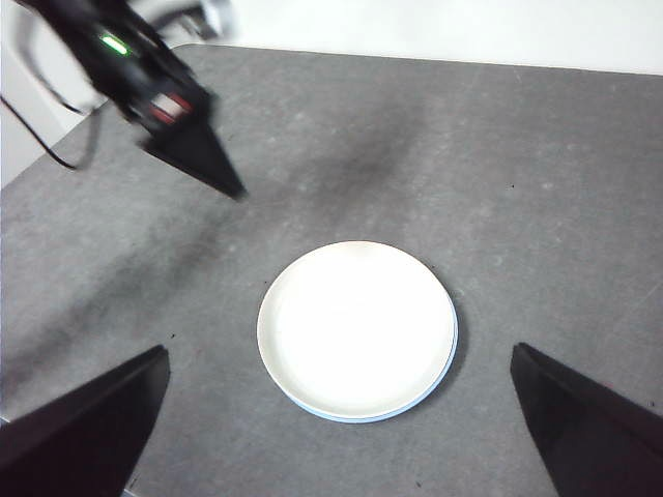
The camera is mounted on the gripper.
The camera is separated from the white plate at (357,326) by 51 centimeters.
The camera depth at point (350,370) is 47 centimeters.
The segment joining point (576,302) and the white plate at (357,326) has a length of 23 centimeters.
From the viewpoint, point (244,76) is farther than point (576,302) by approximately 42 centimeters.
The distance between the lens and point (414,78) is 81 centimeters.
The camera depth at point (138,470) is 45 centimeters.
Point (558,229) appears at a camera distance of 55 centimeters.
The distance of point (558,229) from point (138,470) is about 52 centimeters.
